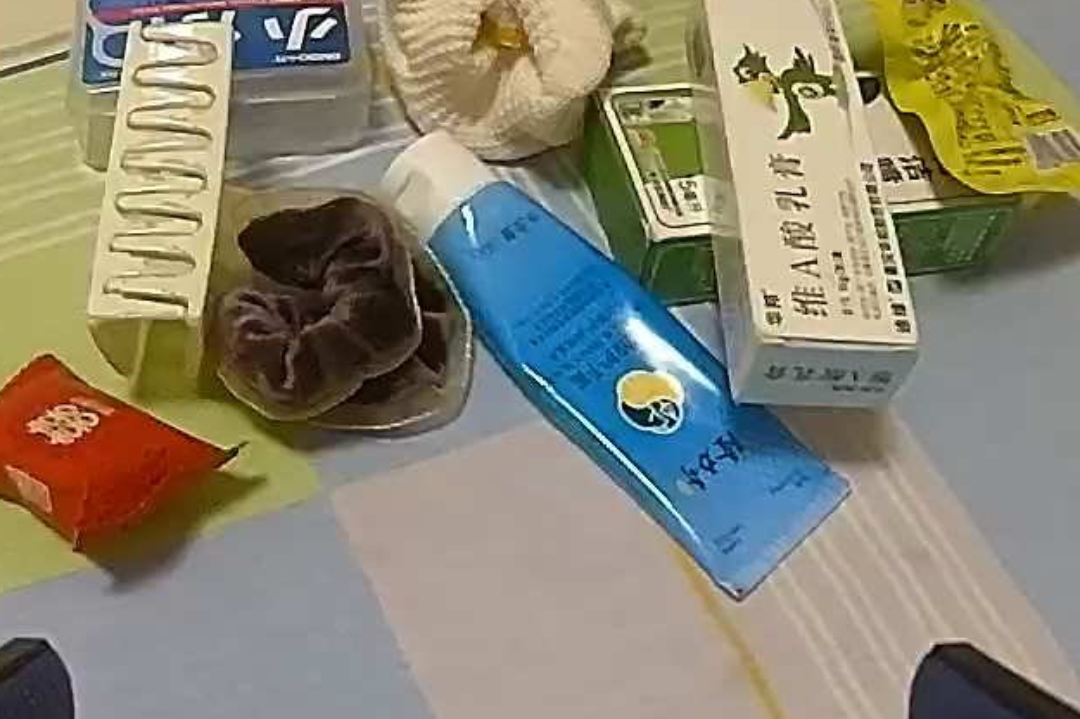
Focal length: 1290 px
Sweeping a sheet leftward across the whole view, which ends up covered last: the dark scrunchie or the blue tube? The dark scrunchie.
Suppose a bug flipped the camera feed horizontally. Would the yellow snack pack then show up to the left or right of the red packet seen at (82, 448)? Left.
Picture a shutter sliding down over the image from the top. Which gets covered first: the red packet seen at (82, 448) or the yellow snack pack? The yellow snack pack.
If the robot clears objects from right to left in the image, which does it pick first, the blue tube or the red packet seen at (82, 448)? The blue tube.
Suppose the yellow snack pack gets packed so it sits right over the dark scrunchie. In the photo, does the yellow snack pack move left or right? Left.
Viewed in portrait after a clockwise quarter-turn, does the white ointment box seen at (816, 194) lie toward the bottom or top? Bottom.
